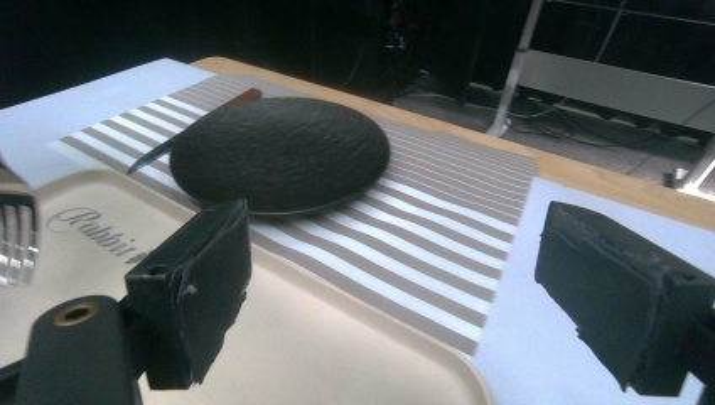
Between the spot at [85, 210] and the spot at [223, 24], which is at greater depth? Answer in a sentence. It would be the spot at [223, 24].
Between the spot at [413, 211] and the spot at [71, 48], which is at greater depth? Answer in a sentence. It would be the spot at [71, 48].
Between the spot at [166, 32] and the spot at [213, 66], which is at greater depth? Answer in a sentence. It would be the spot at [166, 32].
What's the depth to the spot at [415, 85] in mm? Tell me briefly. 2140 mm from the camera.
